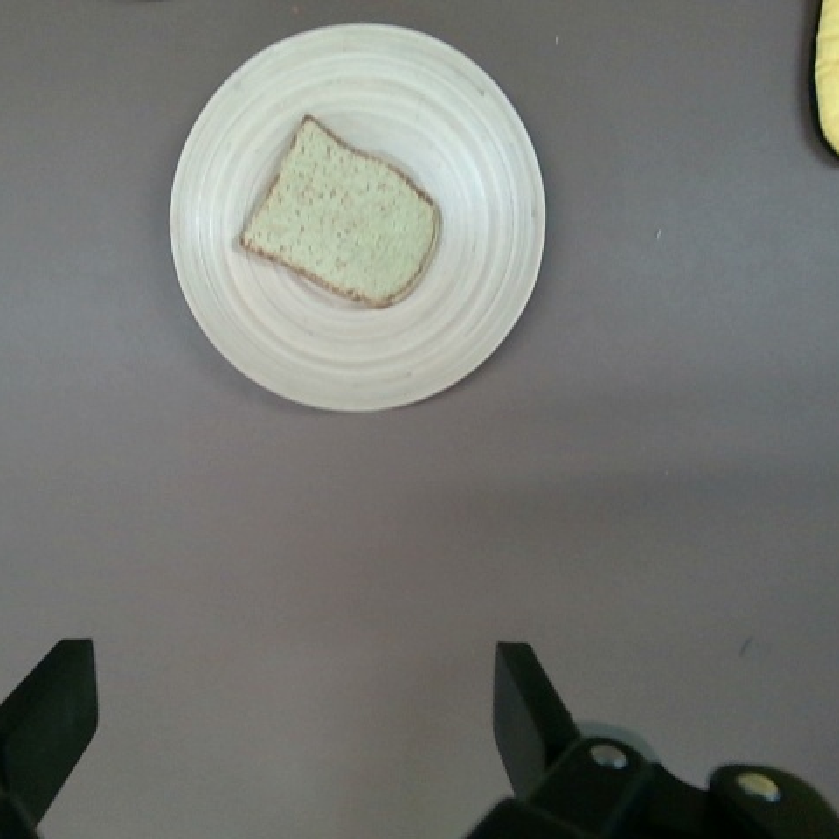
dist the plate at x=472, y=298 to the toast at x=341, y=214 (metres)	0.129
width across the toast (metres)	0.141
